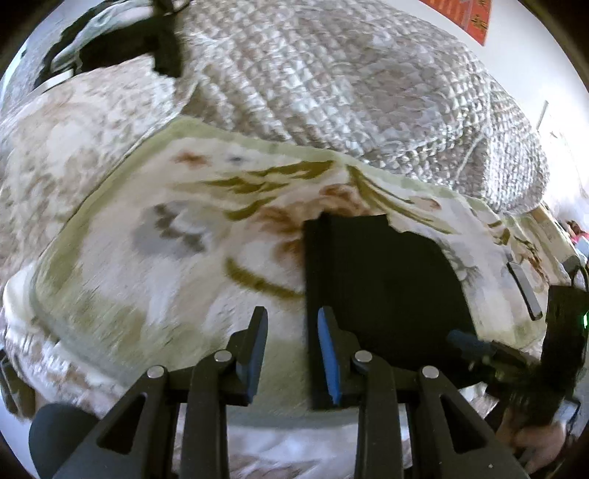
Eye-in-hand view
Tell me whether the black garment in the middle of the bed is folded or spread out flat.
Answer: It is loosely folded over on itself.
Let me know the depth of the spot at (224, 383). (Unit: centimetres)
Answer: 6.6 cm or so.
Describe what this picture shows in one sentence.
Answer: A robot's dark gripper reaches toward a bed covered with a floral blanket, where a black garment lies in front of a shiny quilted cover.
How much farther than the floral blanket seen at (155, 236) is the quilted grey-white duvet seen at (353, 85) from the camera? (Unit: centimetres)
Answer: Approximately 21.5 cm.
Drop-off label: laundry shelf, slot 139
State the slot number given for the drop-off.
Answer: Slot 139
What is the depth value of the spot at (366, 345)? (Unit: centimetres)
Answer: It's roughly 17.0 cm from the lens.
